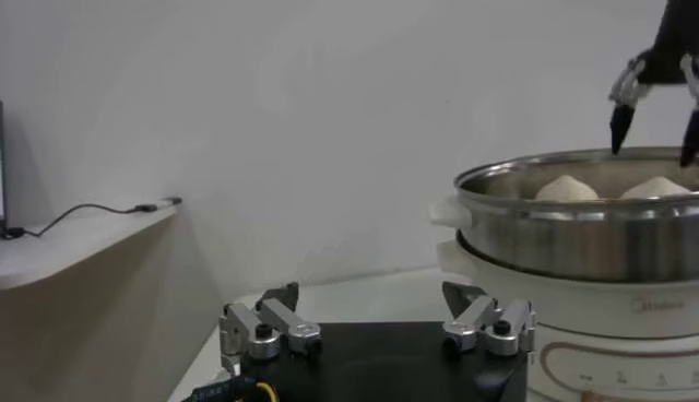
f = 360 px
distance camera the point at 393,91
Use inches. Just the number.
26.4

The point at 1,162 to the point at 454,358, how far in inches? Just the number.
34.4

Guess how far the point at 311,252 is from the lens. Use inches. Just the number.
29.1

